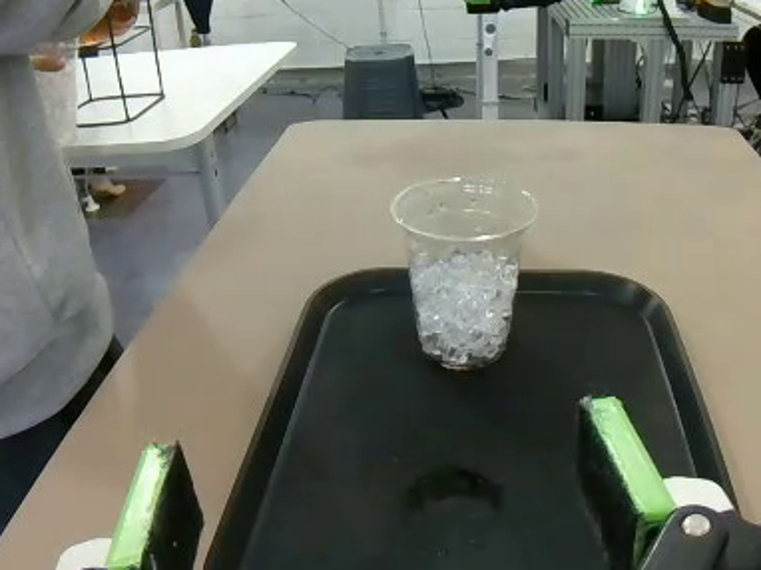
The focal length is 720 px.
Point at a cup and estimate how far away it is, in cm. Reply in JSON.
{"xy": [475, 240], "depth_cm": 40.9}
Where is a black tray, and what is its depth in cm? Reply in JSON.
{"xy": [405, 533], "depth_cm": 35.0}
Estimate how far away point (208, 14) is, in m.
3.134
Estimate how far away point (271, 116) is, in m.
3.667
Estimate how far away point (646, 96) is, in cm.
232.0
